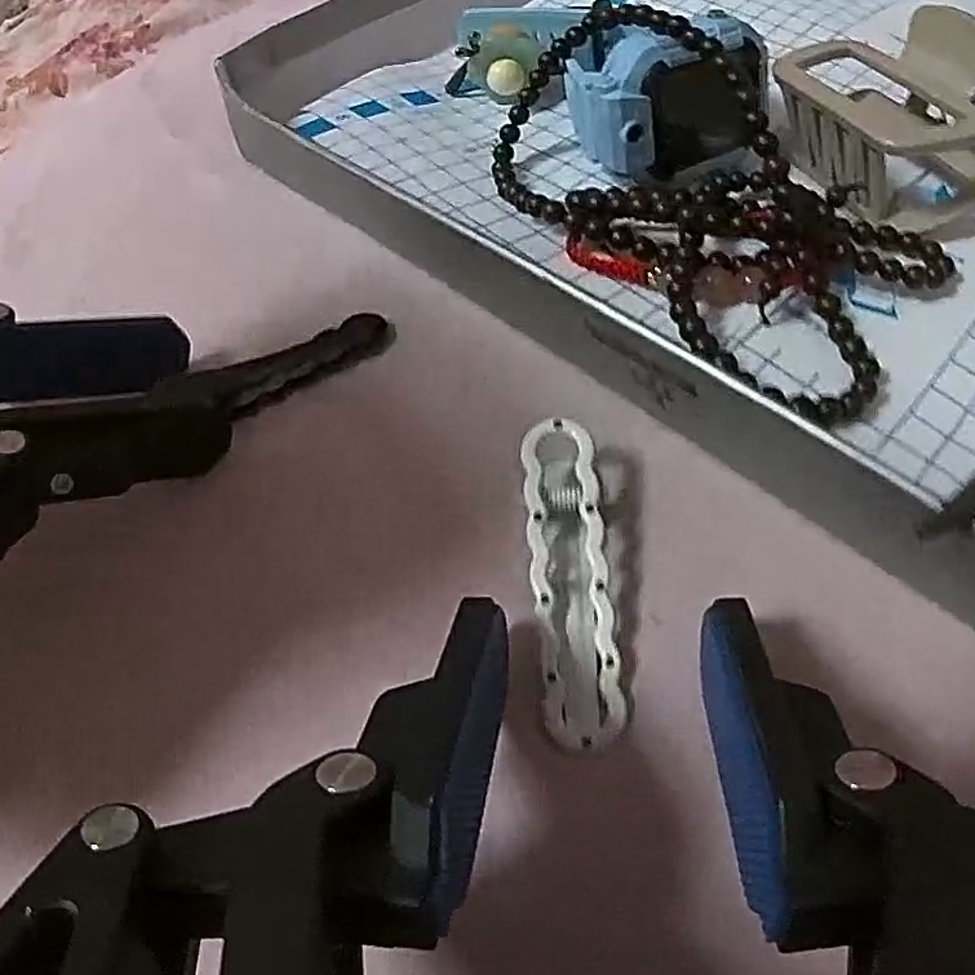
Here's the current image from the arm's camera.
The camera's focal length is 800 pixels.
Q: Width across the white clip at x=561, y=492, please. Measure in cm.
A: 1.3 centimetres
